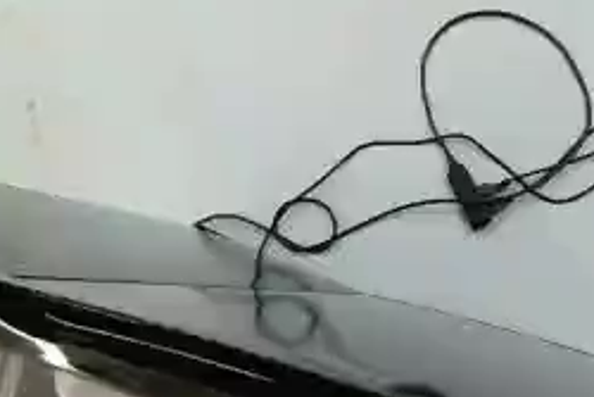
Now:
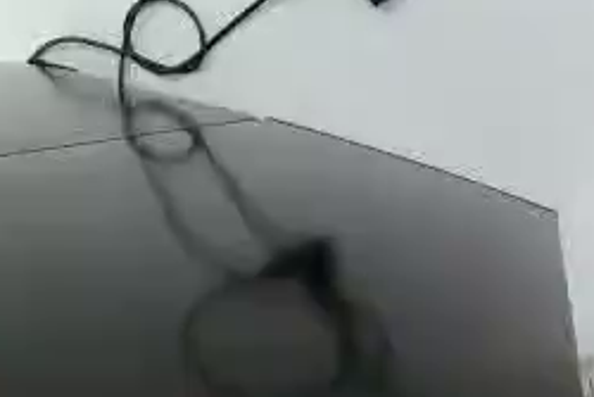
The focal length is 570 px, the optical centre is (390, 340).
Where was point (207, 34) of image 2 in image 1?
[339, 229]
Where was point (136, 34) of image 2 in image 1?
[283, 220]
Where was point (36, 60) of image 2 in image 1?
[199, 225]
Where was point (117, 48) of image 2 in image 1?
[265, 227]
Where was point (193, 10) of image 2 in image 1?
[333, 212]
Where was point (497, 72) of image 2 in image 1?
[560, 291]
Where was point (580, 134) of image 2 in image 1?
out of view
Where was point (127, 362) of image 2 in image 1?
out of view
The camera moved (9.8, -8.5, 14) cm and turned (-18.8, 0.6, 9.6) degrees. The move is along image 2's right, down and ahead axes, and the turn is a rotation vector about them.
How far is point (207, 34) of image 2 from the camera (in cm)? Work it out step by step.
In image 1: (339, 229)
Lens distortion: small
Without the rotation = (339, 229) rotated by (18.8, -0.6, -9.6) degrees = (289, 27)
Shift in x = 289 - 207 = 82 px
Pixels from centre = 289 - 390 = -101 px
Depth = (focal length · move right - pixels from centre · move ahead) / shift = (570 · 9.8 - (-101) · 14) / 82 = (5586 - (-1414)) / 82 = 7000 / 82 = 85.4 cm
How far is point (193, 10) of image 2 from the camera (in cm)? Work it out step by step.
In image 1: (333, 212)
Lens distortion: small
Without the rotation = (333, 212) rotated by (18.8, -0.6, -9.6) degrees = (278, 6)
Shift in x = 278 - 193 = 85 px
Pixels from centre = 278 - 390 = -112 px
Depth = (focal length · move right - pixels from centre · move ahead) / shift = (570 · 9.8 - (-112) · 14) / 85 = (5586 - (-1568)) / 85 = 7154 / 85 = 84.2 cm
